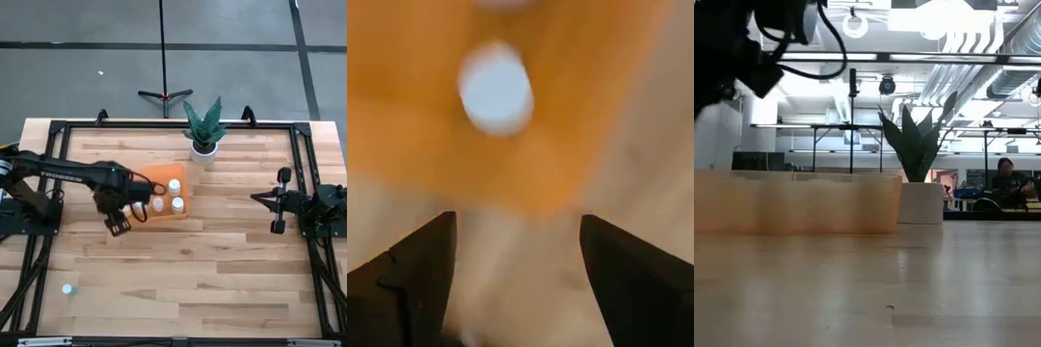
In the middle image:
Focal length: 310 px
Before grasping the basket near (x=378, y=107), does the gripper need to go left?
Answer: Yep.
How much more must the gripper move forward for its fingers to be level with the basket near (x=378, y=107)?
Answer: 0.093 metres.
